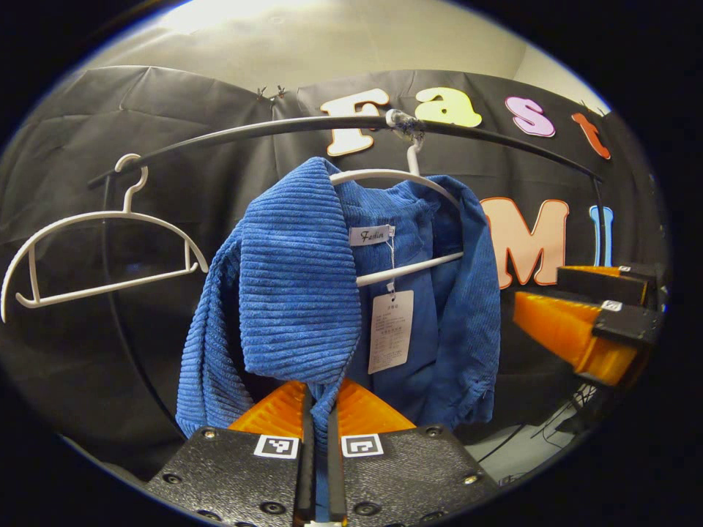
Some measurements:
Query: what depth is pixel (458, 323) at
Answer in mm. Tell me briefly.
Result: 227mm or so.
Query: Let me know the depth of pixel (201, 111). Answer in mm. Tell me briefly.
Result: Approximately 530mm.
Query: Can you tell me whether pixel (315, 254) or pixel (176, 141) is closer to the camera? Tell me briefly.
Result: Closer: pixel (315, 254)
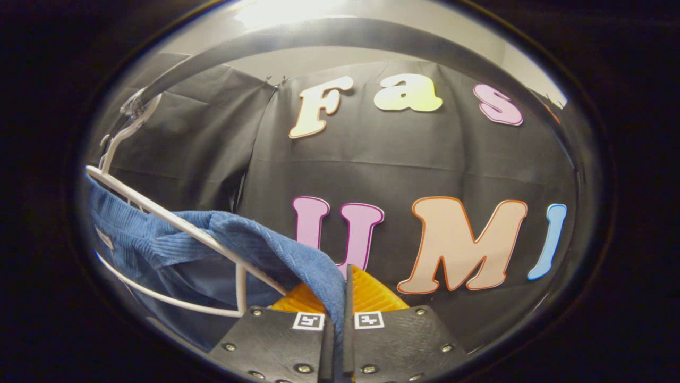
Query: what depth is pixel (364, 170) at
Answer in mm. Tell me briefly.
Result: 469mm or so.
Query: Let me know the depth of pixel (408, 291). Answer in mm. Tell me briefly.
Result: Approximately 366mm.
Query: Can you tell me whether pixel (229, 185) or pixel (406, 188) is closer to the camera? Tell me briefly.
Result: Closer: pixel (406, 188)
